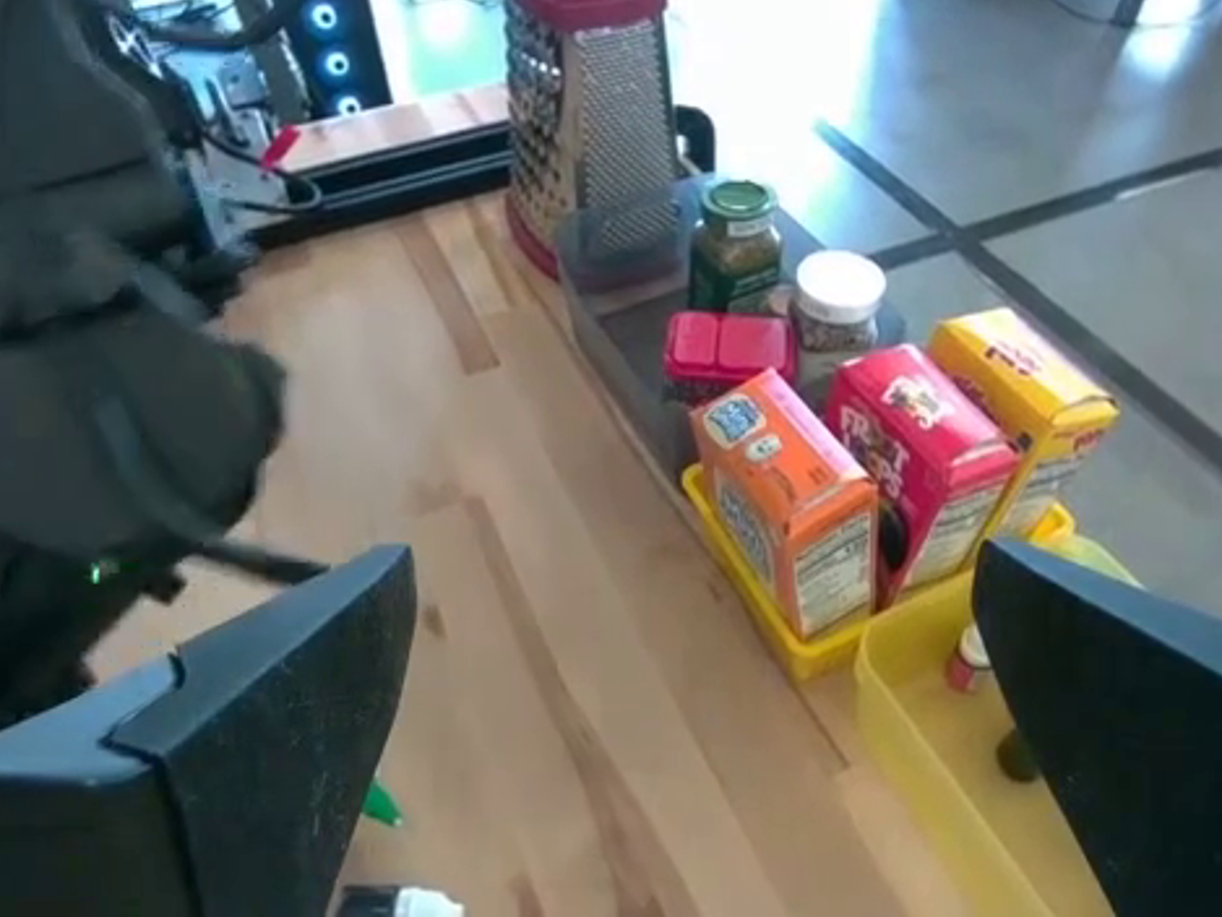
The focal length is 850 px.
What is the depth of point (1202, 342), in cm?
179.5
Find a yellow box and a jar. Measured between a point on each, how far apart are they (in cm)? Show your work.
Yellow box: at (1048, 407), depth: about 33.7 cm
Jar: at (736, 238), depth: about 47.6 cm
Offset in the image plane: about 14.8 cm
Depth offset = 47.6 - 33.7 = 13.9 cm
Straight-line distance = sqrt(offset in the image plane^2 + depth offset^2) = sqrt(14.8^2 + 13.9^2) = 20.3 cm
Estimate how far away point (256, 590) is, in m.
0.444
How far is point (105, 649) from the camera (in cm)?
42.1
